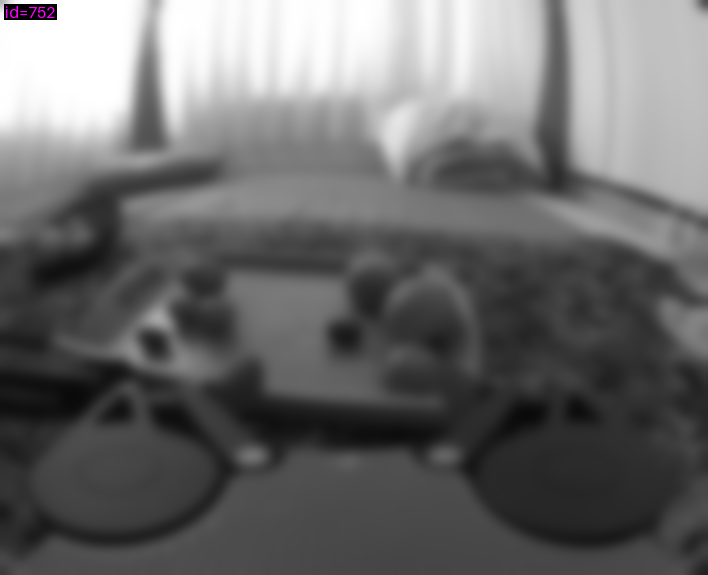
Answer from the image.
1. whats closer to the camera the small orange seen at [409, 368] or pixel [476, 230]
The small orange seen at [409, 368]
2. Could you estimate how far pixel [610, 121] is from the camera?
About 91.2 cm
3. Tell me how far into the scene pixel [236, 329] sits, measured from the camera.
About 29.1 cm
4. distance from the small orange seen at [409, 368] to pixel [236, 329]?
About 16.6 cm
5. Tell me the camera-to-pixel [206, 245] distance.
About 51.7 cm
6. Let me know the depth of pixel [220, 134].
About 155.6 cm
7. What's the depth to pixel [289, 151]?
About 161.1 cm
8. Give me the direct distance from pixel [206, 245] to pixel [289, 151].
About 126.0 cm
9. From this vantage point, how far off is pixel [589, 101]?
About 103.2 cm
